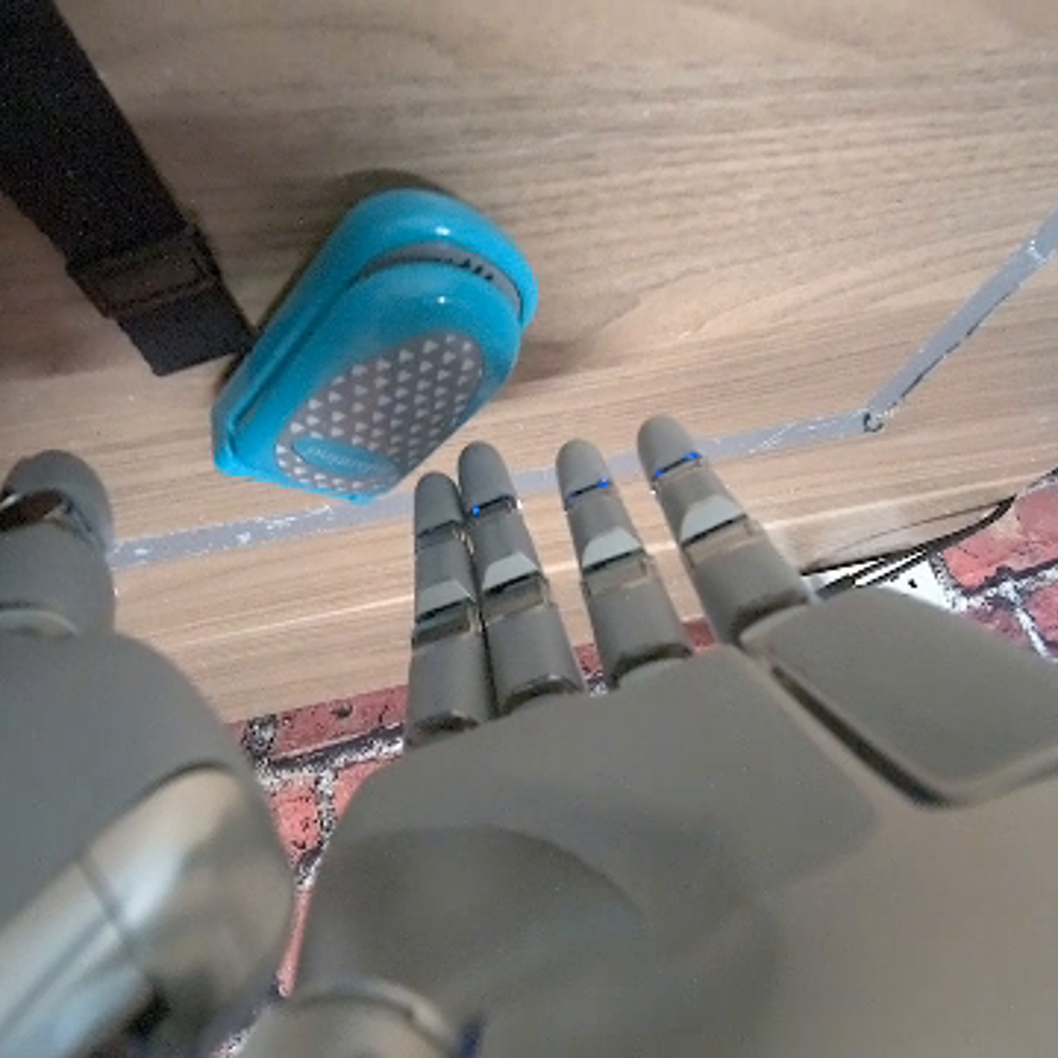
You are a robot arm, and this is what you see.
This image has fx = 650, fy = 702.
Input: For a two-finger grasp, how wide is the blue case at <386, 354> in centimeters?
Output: about 4.8 centimeters
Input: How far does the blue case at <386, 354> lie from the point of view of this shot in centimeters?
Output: about 14.0 centimeters
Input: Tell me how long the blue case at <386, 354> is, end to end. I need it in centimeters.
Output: about 7.8 centimeters
